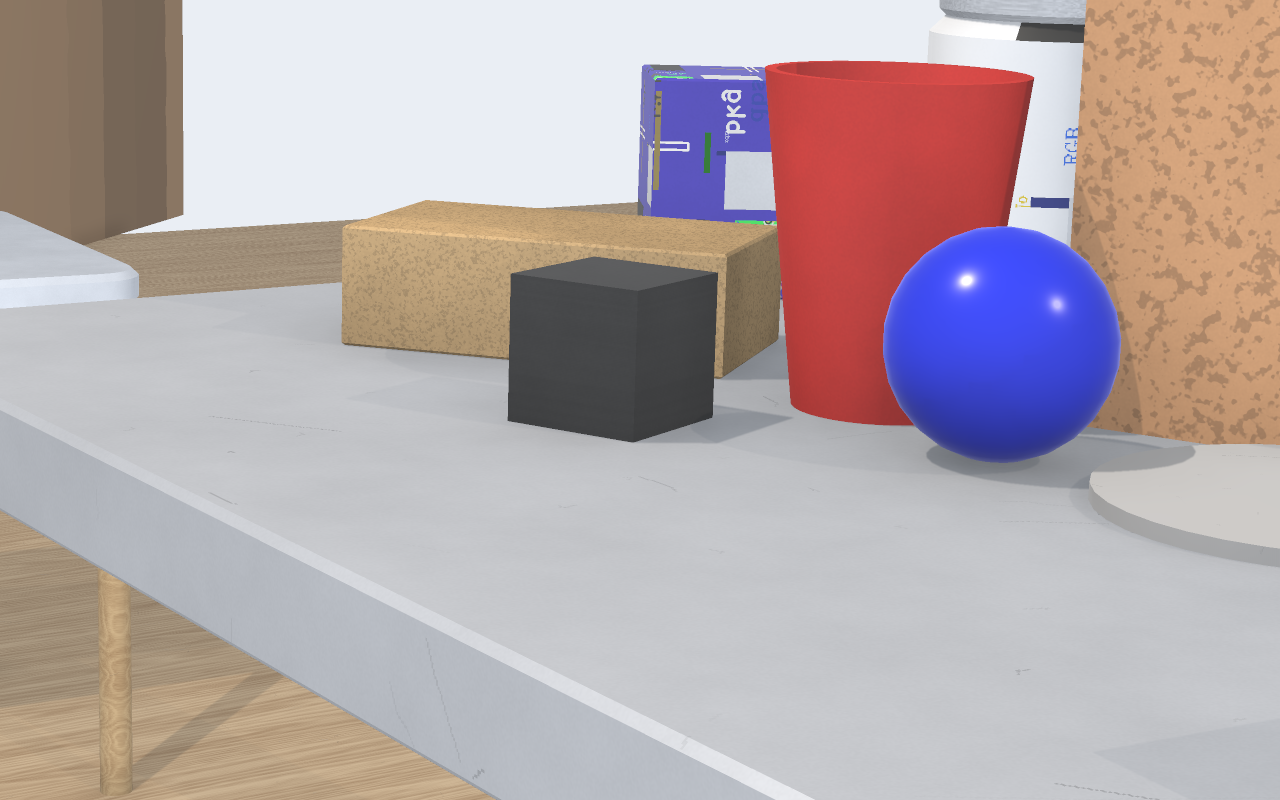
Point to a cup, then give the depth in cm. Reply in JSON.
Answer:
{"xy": [877, 204], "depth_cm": 65.4}

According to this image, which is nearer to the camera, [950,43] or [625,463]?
[625,463]

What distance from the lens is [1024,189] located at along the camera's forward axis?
76.5 cm

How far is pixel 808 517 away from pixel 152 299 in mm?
313

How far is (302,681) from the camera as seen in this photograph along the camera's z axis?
0.541 meters

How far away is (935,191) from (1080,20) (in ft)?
0.433

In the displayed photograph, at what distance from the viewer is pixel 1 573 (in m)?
2.951

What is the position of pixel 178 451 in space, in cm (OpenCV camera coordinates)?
(-10.9, 1.2, 62.0)

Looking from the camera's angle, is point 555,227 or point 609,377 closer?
point 609,377

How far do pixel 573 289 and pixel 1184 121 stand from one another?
15.7 cm

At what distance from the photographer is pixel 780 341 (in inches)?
30.80

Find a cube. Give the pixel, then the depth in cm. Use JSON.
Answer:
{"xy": [612, 347], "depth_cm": 64.2}

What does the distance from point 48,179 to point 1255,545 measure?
4767mm

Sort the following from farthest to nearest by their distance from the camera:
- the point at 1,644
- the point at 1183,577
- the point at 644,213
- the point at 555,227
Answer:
1. the point at 1,644
2. the point at 644,213
3. the point at 555,227
4. the point at 1183,577

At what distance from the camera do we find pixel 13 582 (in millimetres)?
2917

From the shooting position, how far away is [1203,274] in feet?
2.149

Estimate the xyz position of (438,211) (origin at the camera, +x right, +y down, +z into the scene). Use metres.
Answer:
(-0.060, -0.056, 0.782)

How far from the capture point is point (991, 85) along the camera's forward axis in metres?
0.650

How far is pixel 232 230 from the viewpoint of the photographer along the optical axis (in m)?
5.549
